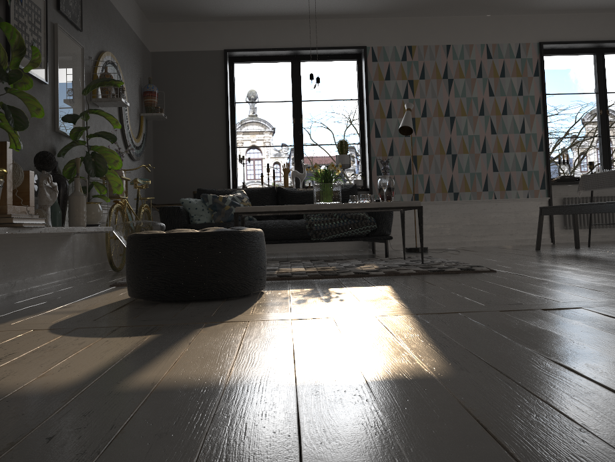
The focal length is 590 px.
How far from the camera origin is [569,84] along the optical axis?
3901cm

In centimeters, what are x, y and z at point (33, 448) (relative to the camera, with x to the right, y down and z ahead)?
(-45, 36, 99)

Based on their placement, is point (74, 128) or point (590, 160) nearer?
point (74, 128)

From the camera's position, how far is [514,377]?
4.35ft

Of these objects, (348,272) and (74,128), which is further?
(74,128)

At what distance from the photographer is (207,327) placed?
6.95 ft

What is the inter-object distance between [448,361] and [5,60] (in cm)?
249

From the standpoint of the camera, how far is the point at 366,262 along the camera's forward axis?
16.6ft

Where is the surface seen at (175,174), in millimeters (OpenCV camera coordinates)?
(-1669, -710, 7423)

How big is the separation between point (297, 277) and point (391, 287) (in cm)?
83

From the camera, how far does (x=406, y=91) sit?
24.7ft

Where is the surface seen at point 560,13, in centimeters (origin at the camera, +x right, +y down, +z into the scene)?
(332, -284, 758)

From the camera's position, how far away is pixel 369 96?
7.50m

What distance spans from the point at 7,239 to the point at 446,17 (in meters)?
6.09

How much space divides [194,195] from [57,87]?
2.94 meters

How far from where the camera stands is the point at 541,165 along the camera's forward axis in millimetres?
7594

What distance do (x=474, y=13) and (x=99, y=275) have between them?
222 inches

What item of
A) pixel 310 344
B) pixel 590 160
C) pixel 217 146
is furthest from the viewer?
pixel 590 160

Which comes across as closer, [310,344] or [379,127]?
[310,344]

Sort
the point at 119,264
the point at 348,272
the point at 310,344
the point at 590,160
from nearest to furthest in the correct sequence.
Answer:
the point at 310,344, the point at 348,272, the point at 119,264, the point at 590,160

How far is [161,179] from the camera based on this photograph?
7415 mm

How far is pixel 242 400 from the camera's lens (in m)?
1.23

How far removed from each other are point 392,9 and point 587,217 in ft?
12.3
